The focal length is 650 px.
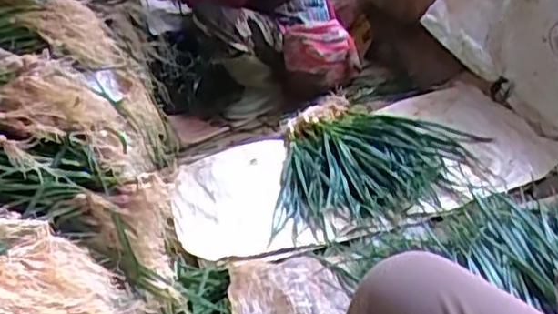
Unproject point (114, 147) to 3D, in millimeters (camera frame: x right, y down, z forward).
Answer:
(-246, -14, 965)

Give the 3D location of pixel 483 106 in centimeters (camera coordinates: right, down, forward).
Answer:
(51.6, -12.6, 163.8)

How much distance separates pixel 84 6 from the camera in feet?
5.384

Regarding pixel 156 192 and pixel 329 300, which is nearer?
pixel 156 192

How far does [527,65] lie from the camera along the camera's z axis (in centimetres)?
152.4

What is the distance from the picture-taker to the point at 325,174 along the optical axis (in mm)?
1518

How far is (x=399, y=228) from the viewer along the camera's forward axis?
1330 millimetres

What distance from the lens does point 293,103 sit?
203.4 centimetres

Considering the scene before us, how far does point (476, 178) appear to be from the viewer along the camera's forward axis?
142.9 cm

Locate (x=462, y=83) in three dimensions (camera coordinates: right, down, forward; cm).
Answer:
(50.2, -20.1, 177.3)

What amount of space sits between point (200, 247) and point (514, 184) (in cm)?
68.0

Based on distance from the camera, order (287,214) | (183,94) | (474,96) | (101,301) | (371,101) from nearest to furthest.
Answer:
(101,301) → (287,214) → (474,96) → (371,101) → (183,94)

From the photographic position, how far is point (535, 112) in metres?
1.504

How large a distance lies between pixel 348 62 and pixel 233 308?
1196mm

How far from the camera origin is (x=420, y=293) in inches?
20.82

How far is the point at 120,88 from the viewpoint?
152.0 centimetres

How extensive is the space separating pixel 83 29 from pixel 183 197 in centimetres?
47.5

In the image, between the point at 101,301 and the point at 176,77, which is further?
the point at 176,77

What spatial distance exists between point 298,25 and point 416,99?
411 mm

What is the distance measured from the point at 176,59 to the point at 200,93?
0.178 metres

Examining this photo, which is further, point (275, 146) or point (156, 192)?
point (275, 146)

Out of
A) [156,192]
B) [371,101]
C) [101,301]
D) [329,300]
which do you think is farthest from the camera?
[371,101]

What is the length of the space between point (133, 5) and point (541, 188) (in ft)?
4.668
